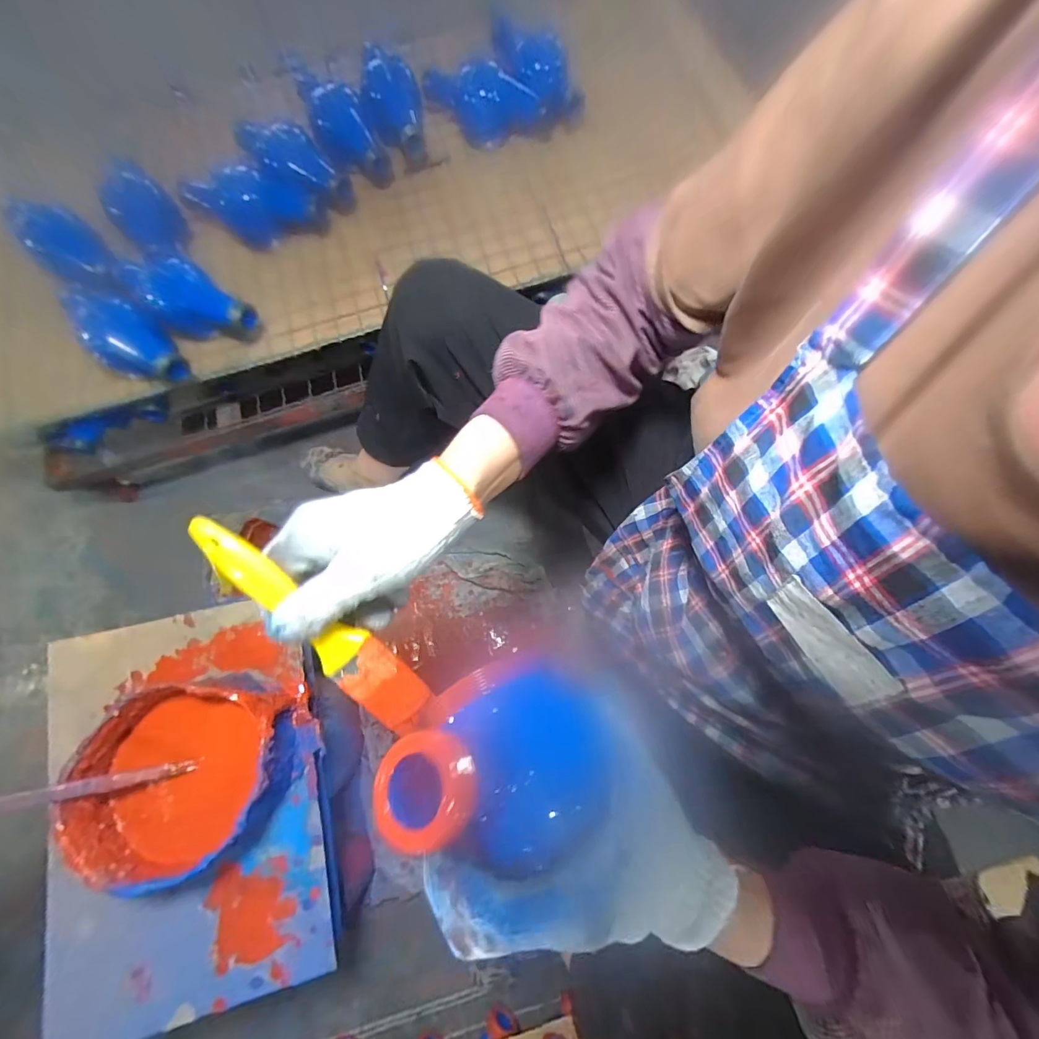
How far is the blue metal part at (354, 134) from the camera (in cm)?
76.5
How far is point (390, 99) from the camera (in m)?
0.651
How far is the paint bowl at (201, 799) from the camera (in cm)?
42.7
